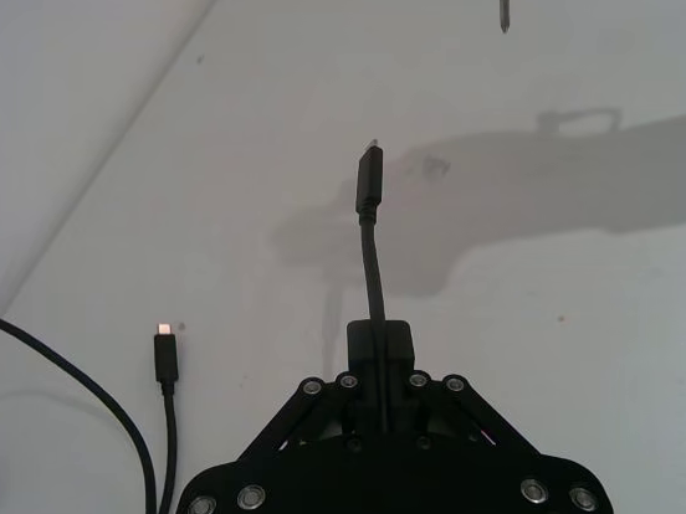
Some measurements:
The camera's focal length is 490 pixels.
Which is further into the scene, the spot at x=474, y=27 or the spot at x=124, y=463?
the spot at x=474, y=27
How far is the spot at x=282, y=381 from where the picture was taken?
around 22.7 cm
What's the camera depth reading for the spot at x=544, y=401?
around 19.5 cm
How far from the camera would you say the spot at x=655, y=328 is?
around 20.1 cm
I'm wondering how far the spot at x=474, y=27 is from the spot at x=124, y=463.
around 33.3 cm
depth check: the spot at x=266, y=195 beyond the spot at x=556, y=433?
yep
